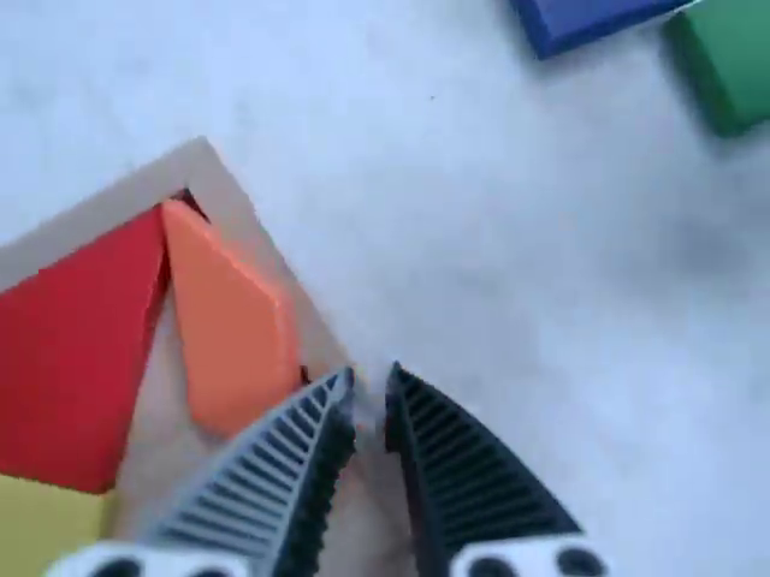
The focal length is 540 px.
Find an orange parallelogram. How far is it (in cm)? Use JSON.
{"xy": [230, 331], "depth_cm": 12.6}
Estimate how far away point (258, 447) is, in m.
0.096
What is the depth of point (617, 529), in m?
0.133
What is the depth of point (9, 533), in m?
0.125
